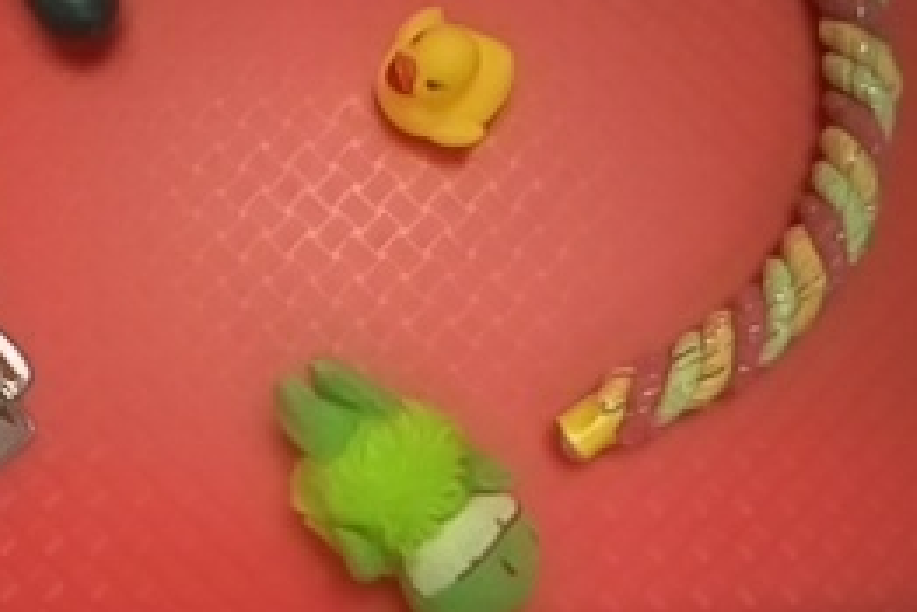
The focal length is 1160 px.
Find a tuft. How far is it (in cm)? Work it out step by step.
Position in the image: (407, 487)
Edge pixels: (281, 386), (520, 607)
Apparent span = √((520 − 281)² + (607 − 386)²) = 326 px
Physical span ≈ 7.3 cm
Depth = focal length × physical span / apparent span = 1160 × 7.3 / 326 = 26.0 cm
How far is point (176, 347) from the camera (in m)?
0.288
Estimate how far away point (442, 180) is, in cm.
29.2
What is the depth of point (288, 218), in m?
0.291
